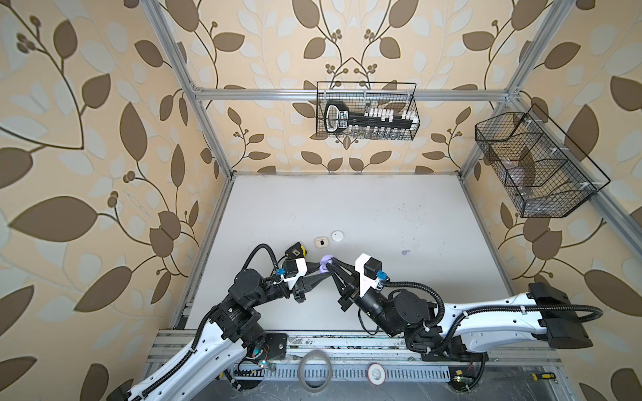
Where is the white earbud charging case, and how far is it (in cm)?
(337, 236), 98.4 cm
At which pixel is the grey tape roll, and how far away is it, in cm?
(311, 353), 70.5 cm
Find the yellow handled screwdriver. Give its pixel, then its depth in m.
(535, 377), 0.694 m
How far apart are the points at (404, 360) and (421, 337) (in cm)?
30.4
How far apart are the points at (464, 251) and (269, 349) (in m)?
0.78
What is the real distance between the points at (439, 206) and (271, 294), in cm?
83.3
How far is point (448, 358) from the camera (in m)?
0.73
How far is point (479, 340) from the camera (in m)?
0.59
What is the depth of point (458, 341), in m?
0.63
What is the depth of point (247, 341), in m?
0.64
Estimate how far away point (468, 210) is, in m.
1.09
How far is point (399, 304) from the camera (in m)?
0.46
